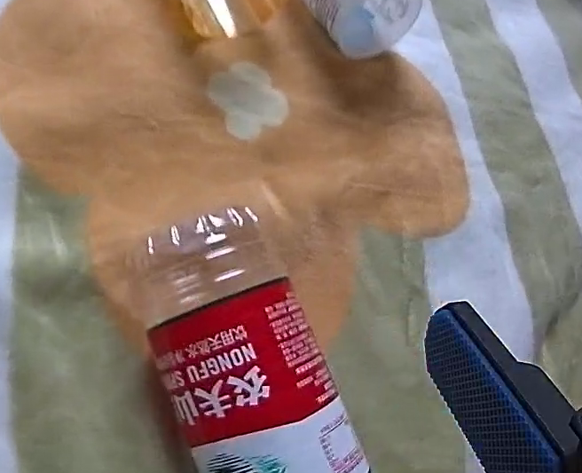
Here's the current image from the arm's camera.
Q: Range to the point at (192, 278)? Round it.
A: 20 centimetres.
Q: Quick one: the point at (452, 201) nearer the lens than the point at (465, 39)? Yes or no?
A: Yes.
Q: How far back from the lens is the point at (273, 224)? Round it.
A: 27 centimetres.
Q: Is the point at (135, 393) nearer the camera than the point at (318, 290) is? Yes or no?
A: Yes.
